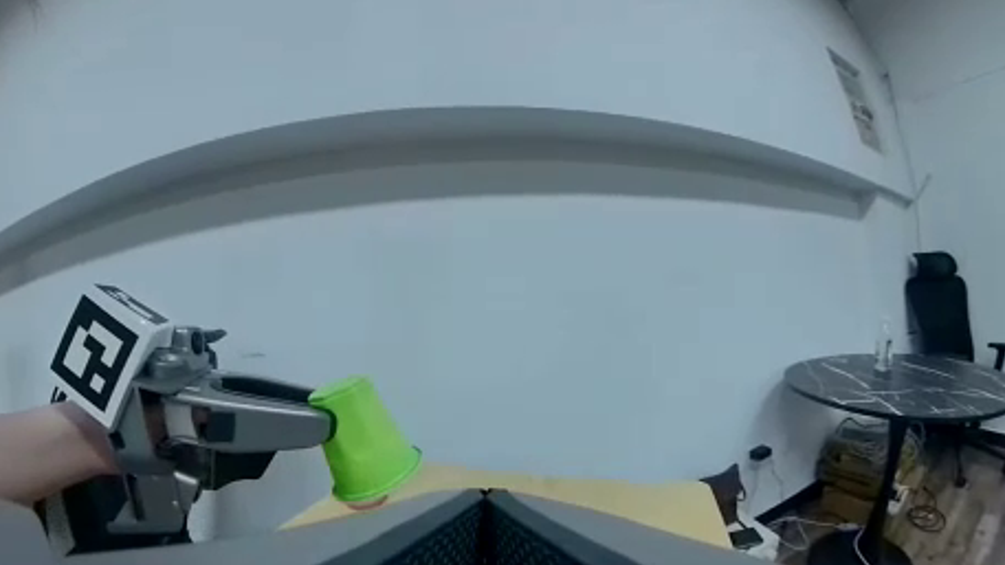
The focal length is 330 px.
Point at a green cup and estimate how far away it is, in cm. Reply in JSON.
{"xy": [361, 440], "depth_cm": 21.0}
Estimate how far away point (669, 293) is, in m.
0.911
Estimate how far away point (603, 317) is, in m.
0.876
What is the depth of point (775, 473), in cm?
103.2
